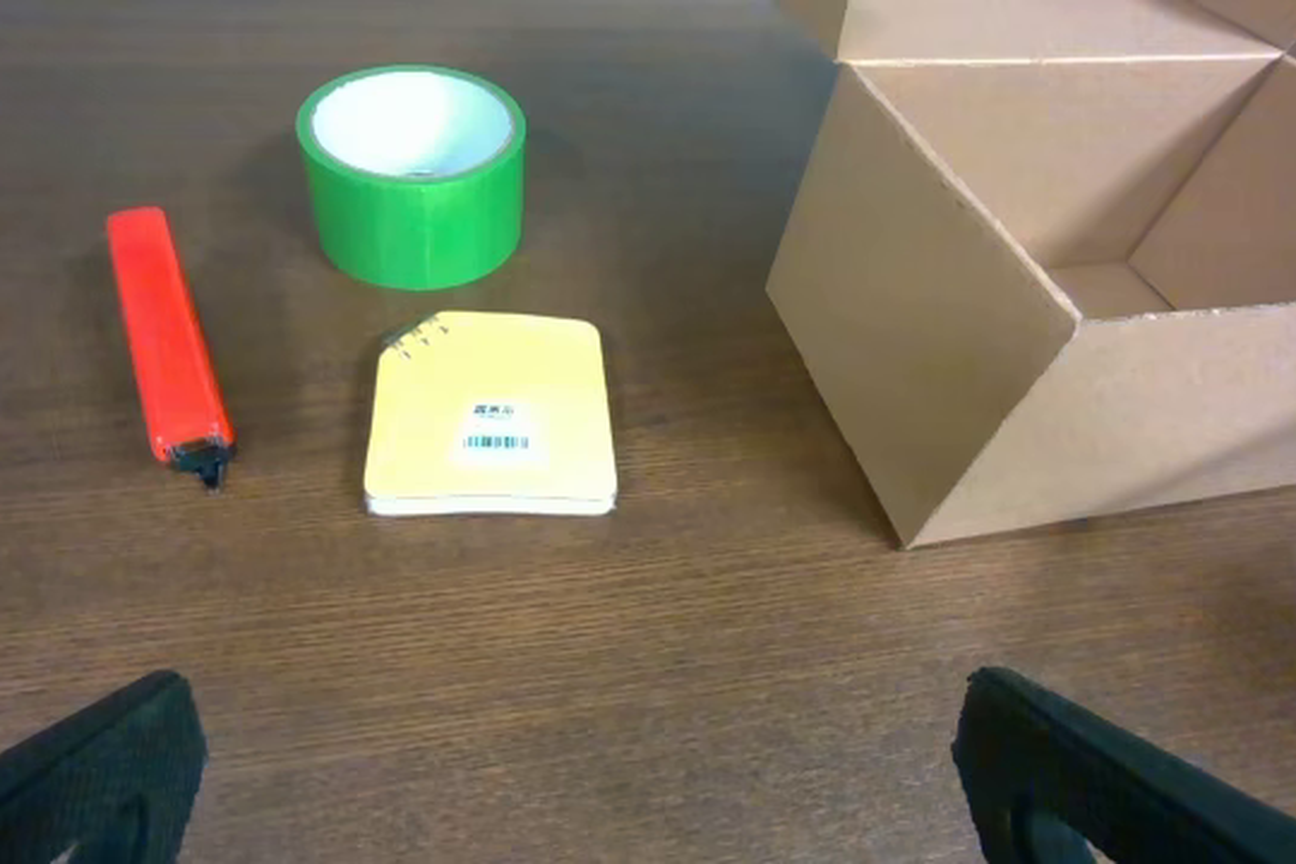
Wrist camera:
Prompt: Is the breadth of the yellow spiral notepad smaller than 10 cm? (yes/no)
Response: Yes

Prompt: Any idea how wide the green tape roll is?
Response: Roughly 8.0 cm

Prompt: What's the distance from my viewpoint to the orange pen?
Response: Roughly 22.8 cm

